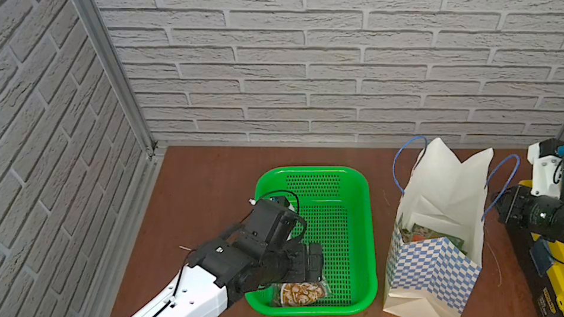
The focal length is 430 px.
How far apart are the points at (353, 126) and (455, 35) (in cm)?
36.2
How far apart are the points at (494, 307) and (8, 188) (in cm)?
95.4
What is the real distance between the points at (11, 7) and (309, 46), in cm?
56.9
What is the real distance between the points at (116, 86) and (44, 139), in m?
0.31
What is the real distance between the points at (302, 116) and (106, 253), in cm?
60.6
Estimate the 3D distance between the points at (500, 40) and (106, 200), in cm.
102.0
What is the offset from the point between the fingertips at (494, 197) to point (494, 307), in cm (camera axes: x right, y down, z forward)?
6.7, 24.3, 17.5
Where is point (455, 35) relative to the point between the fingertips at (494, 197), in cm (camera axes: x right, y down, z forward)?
0.3, -37.2, 24.7
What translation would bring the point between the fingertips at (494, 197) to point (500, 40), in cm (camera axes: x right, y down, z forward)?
11.2, -36.5, 25.9
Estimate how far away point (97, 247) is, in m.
1.01
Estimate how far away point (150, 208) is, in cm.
109.9
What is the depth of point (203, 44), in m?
1.02
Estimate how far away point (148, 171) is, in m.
1.20
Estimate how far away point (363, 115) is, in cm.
118.7
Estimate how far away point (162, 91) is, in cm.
112.5
